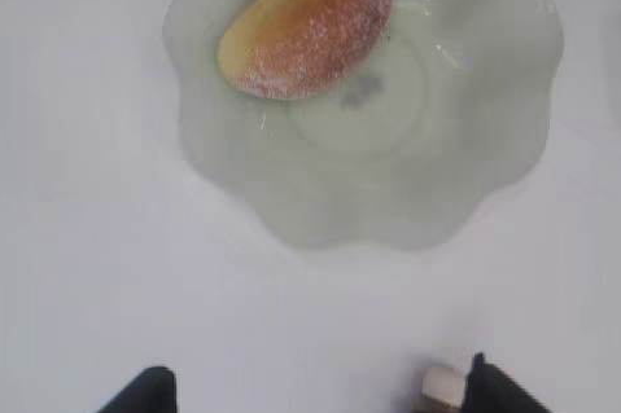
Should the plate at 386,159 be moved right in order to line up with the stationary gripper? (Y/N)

N

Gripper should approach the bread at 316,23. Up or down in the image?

up

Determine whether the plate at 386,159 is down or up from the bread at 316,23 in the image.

down

